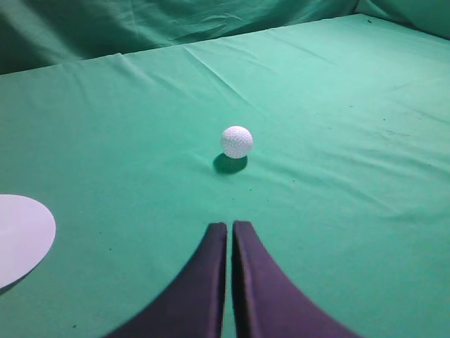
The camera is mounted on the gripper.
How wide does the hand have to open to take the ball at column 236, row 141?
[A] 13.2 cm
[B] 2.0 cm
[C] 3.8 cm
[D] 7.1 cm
C
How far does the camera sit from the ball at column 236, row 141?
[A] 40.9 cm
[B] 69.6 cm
A
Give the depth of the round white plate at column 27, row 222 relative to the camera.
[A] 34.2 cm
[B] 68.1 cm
A
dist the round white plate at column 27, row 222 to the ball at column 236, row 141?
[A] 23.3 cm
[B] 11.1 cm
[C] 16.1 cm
A
